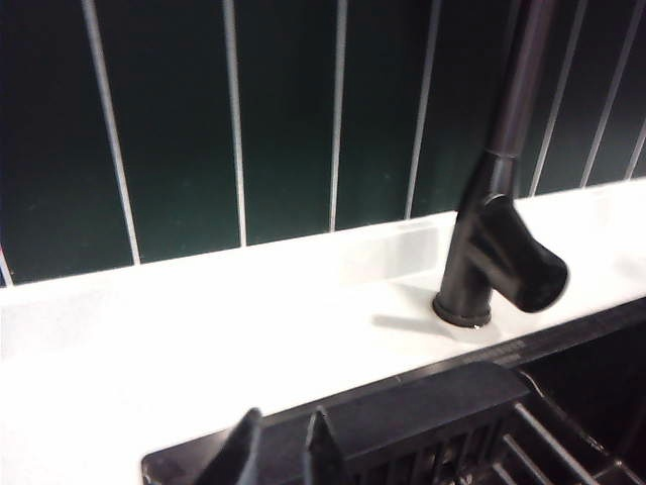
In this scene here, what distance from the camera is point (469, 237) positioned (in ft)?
1.124

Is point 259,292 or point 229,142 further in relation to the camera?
point 259,292

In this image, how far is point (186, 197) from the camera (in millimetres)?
321

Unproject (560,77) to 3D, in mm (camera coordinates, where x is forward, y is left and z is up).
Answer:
(421, -209, 152)

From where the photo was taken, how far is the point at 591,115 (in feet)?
1.518

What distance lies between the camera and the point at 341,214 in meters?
0.387

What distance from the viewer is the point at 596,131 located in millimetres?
477

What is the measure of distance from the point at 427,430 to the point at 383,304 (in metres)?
0.133

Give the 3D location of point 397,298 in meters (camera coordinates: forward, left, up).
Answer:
(0.407, -0.058, -0.049)

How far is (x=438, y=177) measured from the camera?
41.4 cm

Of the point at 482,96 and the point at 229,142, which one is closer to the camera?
the point at 229,142

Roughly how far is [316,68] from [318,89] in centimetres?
1.4

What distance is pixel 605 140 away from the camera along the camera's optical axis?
489mm

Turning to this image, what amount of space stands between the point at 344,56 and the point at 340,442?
254 millimetres

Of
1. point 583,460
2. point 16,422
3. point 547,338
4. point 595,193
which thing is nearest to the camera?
point 16,422

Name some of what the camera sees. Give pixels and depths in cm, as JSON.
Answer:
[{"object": "faucet", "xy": [496, 252], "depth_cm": 31.8}]

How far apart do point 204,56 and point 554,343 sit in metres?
0.329

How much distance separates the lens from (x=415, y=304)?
1.316ft
